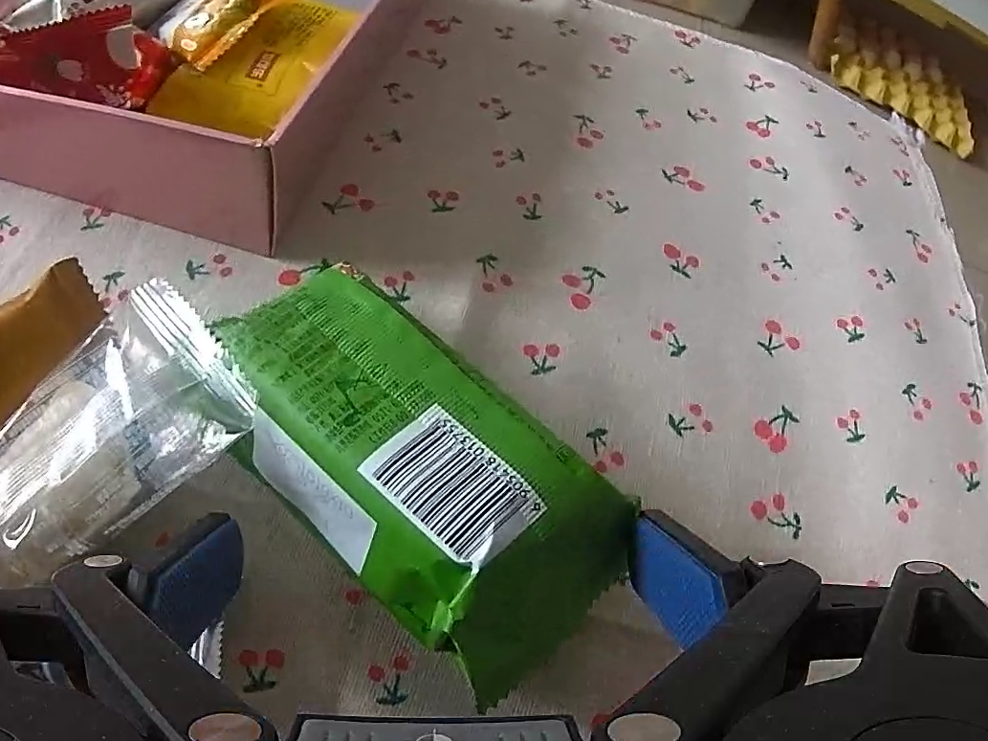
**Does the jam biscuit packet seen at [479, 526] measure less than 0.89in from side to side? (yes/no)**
No.

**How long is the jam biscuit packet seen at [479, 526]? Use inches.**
3.8in.

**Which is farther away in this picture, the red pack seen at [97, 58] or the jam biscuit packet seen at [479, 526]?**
The red pack.

